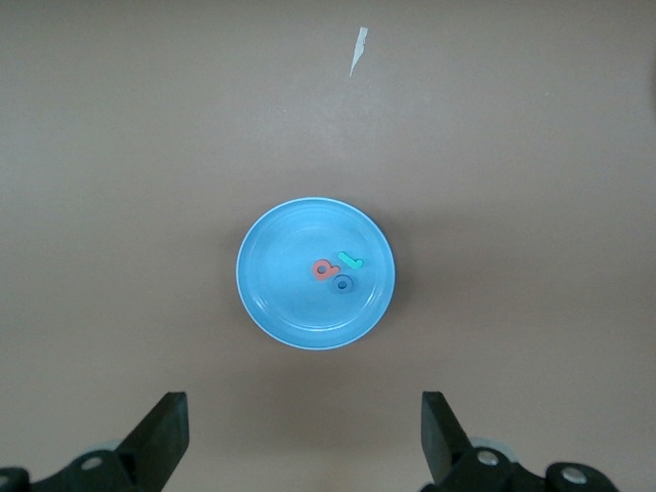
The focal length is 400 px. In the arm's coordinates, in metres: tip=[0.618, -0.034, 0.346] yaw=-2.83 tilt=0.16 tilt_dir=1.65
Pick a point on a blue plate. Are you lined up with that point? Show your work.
Blue plate: at (315, 261)
Going straight down, the gripper lands at: (332, 233)
Offset right in the picture ≈ -0.023 m
Offset up in the picture ≈ -0.037 m
Picture right, in the arm's axes = (cos(yaw), sin(yaw)) = (cos(-2.83), sin(-2.83)) = (-0.952, -0.307)
Picture up, in the arm's axes = (-sin(yaw), cos(yaw)) = (0.307, -0.952)
Move = offset right * picture right + offset up * picture up = -0.023 * (-0.952, -0.307) + (-0.037) * (0.307, -0.952) = (0.011, 0.042) m
Goal = tip + move = (0.618, -0.034) + (0.011, 0.042) = (0.629, 0.008) m
Length of the move = sqrt(0.011^2 + 0.042^2) = 0.043 m
Lined up (within 0.02 m)? 0.043 >= 0.02, so no
